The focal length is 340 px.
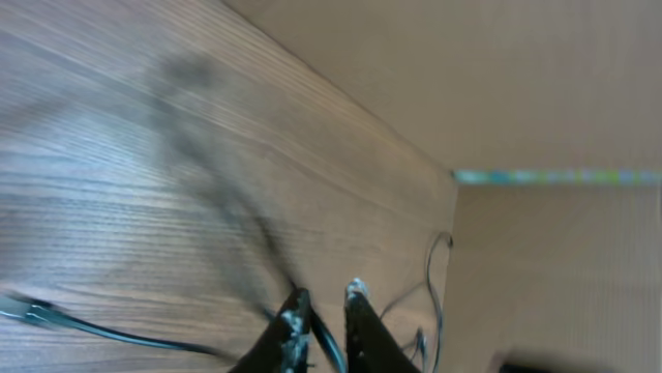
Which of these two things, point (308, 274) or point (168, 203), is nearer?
point (168, 203)

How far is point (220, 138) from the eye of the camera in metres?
0.446

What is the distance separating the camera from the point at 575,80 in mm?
466

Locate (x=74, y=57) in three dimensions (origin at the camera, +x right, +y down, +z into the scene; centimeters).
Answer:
(-25.8, -13.0, 33.3)

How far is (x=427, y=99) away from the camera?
596 mm

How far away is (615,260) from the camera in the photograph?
704 mm

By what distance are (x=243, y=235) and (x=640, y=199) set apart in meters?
0.818

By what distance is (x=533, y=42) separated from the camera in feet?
1.368

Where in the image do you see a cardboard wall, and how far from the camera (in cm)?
(538, 94), 51.5 cm

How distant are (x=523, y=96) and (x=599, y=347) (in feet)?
1.811

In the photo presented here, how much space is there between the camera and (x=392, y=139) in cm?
74.0

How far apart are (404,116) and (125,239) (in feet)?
1.712

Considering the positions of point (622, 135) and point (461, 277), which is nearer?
point (622, 135)

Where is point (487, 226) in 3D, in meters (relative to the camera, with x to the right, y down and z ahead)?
(0.418, 0.106, 0.901)

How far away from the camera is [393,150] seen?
2.427 ft

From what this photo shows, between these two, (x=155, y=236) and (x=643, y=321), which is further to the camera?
(x=643, y=321)

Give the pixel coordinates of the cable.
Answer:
(329, 347)

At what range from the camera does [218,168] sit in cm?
44.4

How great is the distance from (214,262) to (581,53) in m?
0.536
